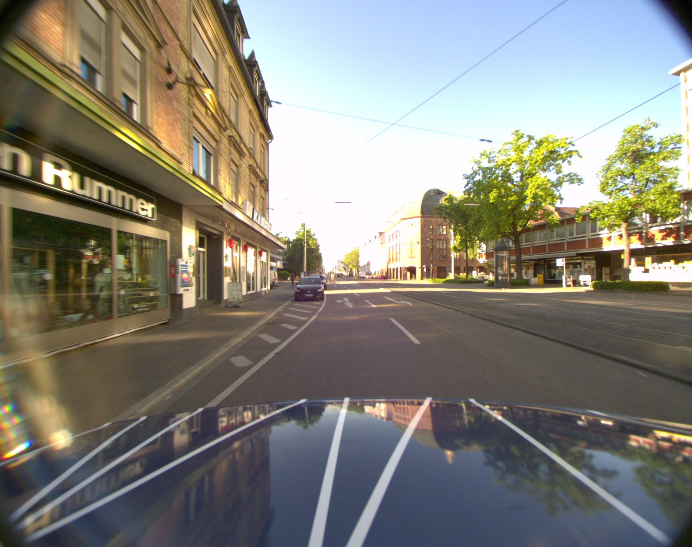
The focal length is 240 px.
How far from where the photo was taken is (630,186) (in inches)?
818

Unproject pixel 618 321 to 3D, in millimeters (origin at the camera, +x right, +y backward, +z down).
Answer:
(8388, -7510, 1392)

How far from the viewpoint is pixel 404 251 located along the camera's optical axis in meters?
63.8

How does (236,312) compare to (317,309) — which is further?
(317,309)

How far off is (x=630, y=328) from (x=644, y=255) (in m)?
26.8

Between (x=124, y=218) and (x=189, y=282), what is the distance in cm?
275

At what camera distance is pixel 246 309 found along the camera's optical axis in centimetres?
1107

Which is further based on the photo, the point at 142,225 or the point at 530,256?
the point at 530,256

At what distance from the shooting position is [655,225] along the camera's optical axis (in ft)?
69.5

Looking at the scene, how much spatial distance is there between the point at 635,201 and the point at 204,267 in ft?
93.8

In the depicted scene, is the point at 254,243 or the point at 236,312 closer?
the point at 236,312

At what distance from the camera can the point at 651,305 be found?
12171 mm

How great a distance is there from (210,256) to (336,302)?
23.0ft

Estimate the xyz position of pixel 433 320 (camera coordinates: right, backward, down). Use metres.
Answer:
(2.98, -8.35, 1.50)

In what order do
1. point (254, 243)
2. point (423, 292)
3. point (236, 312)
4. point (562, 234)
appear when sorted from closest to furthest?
point (236, 312) → point (254, 243) → point (423, 292) → point (562, 234)

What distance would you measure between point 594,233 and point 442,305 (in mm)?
26872

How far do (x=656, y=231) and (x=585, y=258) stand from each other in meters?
7.88

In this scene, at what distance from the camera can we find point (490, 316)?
27.6 ft

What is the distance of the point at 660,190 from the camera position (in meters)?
17.7

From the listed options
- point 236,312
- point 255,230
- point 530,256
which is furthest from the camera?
point 530,256

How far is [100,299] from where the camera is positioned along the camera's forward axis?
19.0ft

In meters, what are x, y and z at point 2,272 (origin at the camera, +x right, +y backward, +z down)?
(-5.70, -4.01, -0.06)

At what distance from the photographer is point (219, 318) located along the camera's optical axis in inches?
355
